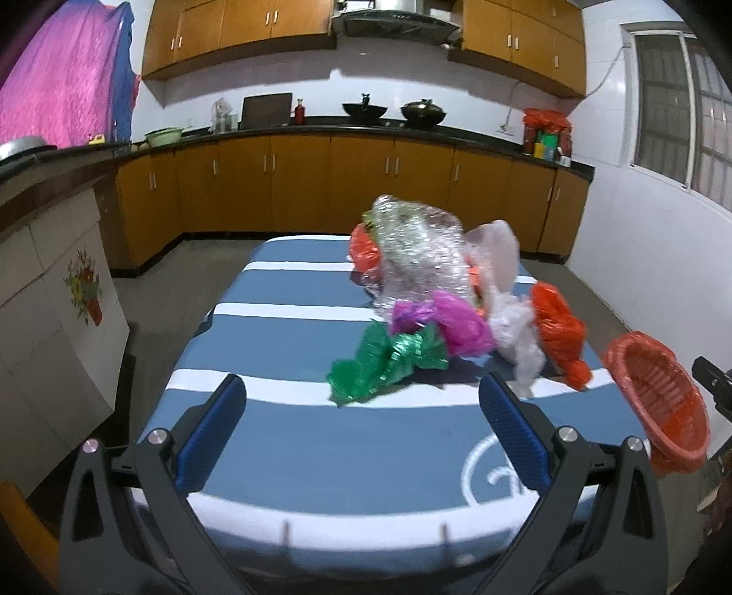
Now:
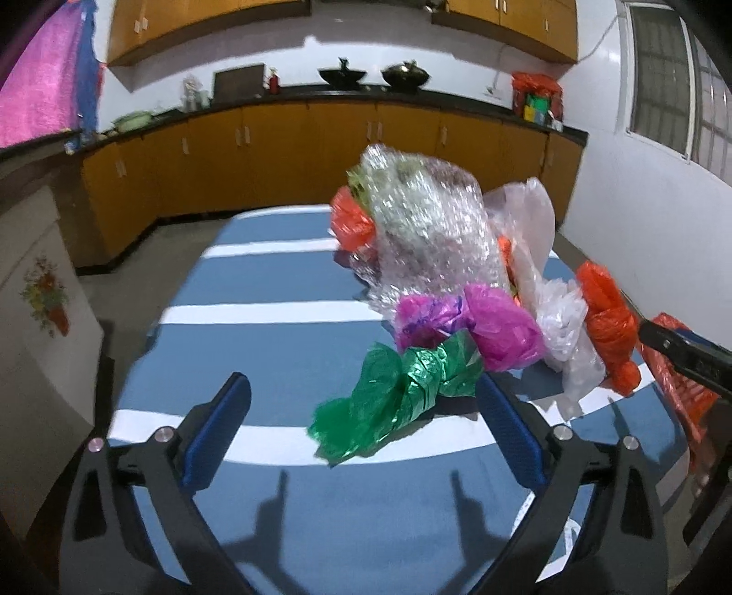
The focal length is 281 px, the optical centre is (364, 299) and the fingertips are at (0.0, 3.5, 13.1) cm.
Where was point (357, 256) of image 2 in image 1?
[367, 275]
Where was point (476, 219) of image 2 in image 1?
[453, 250]
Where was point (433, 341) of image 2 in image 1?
[413, 330]
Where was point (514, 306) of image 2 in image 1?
[467, 306]
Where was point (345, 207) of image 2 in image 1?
[360, 239]
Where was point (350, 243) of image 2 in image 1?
[362, 266]
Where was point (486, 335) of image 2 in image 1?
[449, 327]
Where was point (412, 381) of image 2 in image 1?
[395, 351]
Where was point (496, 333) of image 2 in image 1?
[455, 325]
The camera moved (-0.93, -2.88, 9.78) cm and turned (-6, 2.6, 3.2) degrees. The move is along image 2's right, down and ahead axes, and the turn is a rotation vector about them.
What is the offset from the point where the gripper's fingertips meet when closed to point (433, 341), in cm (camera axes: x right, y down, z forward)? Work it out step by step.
Same point in image 1: (413, 330)
Lens distortion: small
Corrected for the turn = (413, 330) rotated by (6, -2.6, -3.2) degrees = (401, 298)
Parallax in y = 298 - 341 = -43 px
Pixels from centre = 298 - 299 = -1 px
Depth = (focal length × move down - pixels from centre × move ahead) / parallax = (281 × (-2.88) - (-1) × 9.78) / (-43) = (-809.28 - (-9.78)) / (-43) = -799.5 / (-43) = 18.6 cm
Right of the camera = (x - centre x) × depth / focal length = (433 - 364) × 18.6 / 281 = 4.6 cm
Down from the camera = (y - centre y) × depth / focal length = (341 - 299) × 18.6 / 281 = 2.8 cm
Offset = (right, down, depth) - fingertips = (4.6, 2.8, 18.6) - (0.0, 3.5, 13.1) = (4.6, -0.7, 5.5) cm
Would the fingertips close on that exact spot? no
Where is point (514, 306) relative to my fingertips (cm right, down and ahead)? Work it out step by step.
Same point in image 1: (467, 306)
Lens distortion: too large to triangulate
Depth ≈ 15.2 cm
Right of the camera ≈ 9.0 cm
Down from the camera ≈ 0.4 cm
Offset = (right, down, depth) - fingertips = (9.0, 0.4, 15.2) - (0.0, 3.5, 13.1) = (9.0, -3.1, 2.1) cm
Would the fingertips close on that exact spot? no
